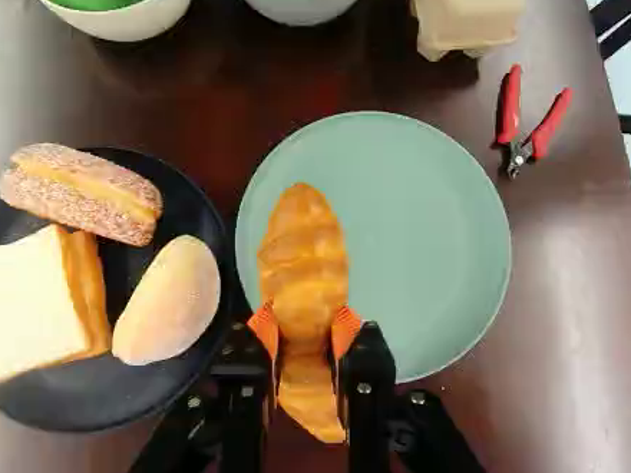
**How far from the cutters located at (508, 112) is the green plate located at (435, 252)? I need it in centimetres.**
17.1 cm

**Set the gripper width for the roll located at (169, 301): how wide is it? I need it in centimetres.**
6.5 cm

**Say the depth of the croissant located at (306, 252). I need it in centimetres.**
17.1 cm

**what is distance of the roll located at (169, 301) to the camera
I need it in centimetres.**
26.9 cm

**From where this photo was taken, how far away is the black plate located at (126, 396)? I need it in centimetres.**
30.0 cm

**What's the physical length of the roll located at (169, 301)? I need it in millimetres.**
110 mm

